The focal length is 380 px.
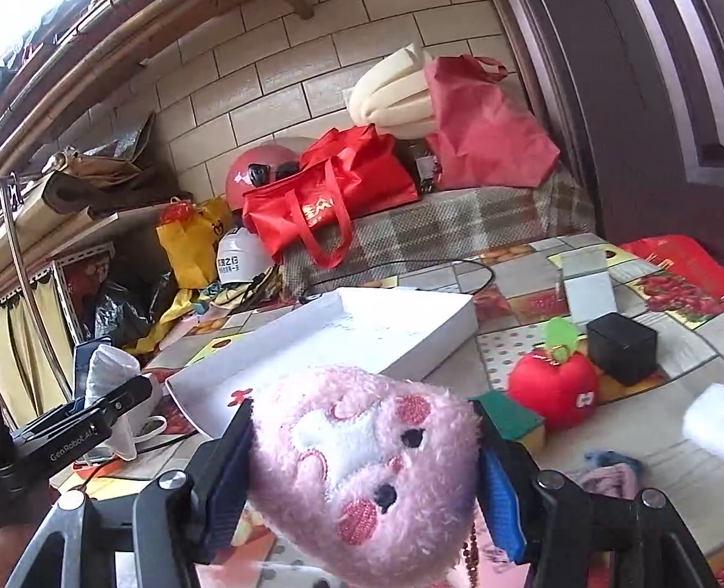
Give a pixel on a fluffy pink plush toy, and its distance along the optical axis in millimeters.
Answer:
[365,468], 84 millimeters

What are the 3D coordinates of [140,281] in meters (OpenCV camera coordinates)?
(-0.742, -0.049, 1.102)

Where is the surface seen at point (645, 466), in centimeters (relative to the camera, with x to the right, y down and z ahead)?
(17.4, 10.4, 16.2)

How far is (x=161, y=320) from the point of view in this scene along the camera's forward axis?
1023mm

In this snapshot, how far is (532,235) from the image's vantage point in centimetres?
71.8

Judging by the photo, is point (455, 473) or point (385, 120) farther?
point (385, 120)

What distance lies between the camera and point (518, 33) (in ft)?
2.43

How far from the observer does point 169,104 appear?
112.9cm

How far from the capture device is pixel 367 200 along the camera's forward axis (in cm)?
80.6

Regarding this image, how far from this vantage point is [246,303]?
938 mm

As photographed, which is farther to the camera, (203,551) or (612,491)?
(612,491)

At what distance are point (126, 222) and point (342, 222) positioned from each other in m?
0.71

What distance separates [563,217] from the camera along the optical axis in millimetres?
694

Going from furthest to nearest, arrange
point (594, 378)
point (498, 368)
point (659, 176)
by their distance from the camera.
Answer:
1. point (659, 176)
2. point (498, 368)
3. point (594, 378)

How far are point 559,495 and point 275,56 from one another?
132.0 cm

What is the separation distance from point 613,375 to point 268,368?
0.39 m

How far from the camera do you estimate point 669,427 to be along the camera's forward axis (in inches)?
7.08

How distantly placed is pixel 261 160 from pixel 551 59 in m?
0.79
